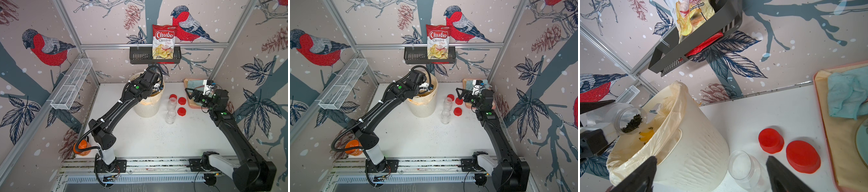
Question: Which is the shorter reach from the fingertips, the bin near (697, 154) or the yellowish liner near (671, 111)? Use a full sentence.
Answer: Between the bin near (697, 154) and the yellowish liner near (671, 111), the closer to the fingers is the yellowish liner.

